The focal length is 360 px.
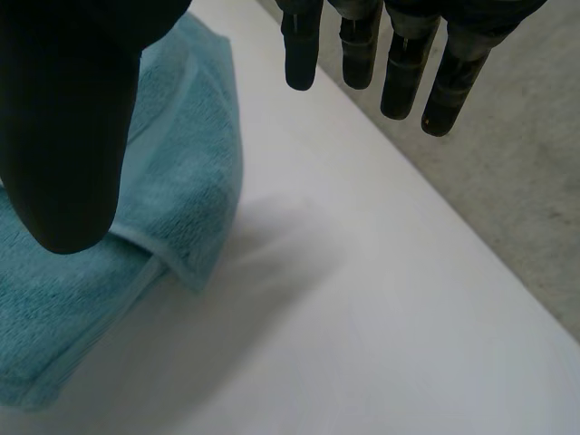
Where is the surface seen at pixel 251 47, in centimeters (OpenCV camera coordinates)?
(-5.8, -27.3, 58.1)

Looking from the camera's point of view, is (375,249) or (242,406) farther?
(375,249)

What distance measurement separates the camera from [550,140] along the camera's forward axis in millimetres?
516

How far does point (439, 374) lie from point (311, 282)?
6.65 inches

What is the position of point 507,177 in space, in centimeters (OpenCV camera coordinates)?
(34.8, -5.9, 55.9)

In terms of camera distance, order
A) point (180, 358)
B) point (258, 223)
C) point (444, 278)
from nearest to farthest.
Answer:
point (180, 358), point (258, 223), point (444, 278)

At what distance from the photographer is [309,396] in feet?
0.961

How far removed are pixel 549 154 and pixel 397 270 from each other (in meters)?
0.308

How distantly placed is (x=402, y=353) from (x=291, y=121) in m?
0.330

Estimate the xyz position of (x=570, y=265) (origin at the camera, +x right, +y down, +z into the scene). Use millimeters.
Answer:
(434, 77, 541)

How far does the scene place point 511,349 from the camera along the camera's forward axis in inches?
18.06

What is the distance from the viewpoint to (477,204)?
1.951 feet

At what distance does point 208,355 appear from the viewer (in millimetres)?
272

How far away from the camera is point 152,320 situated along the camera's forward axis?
0.880 feet

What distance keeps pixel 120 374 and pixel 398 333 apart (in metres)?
0.271

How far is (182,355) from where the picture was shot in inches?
10.36

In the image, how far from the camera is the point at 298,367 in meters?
0.303

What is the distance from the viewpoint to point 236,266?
0.327m

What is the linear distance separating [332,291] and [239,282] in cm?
10.2

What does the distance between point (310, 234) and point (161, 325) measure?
18.6cm

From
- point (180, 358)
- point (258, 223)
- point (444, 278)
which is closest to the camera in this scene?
point (180, 358)

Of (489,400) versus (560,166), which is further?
(560,166)
